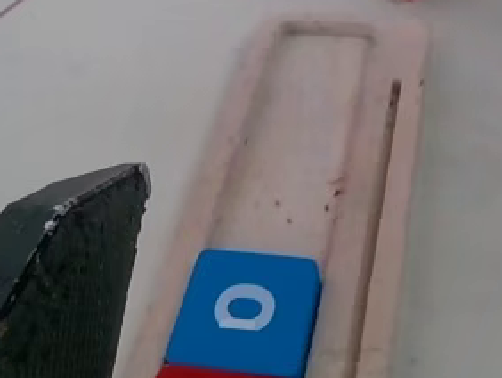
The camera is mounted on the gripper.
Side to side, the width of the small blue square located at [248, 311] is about 3 centimetres.
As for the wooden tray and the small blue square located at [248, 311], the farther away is the wooden tray.
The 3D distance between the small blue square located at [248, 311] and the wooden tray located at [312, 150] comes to 5 centimetres.
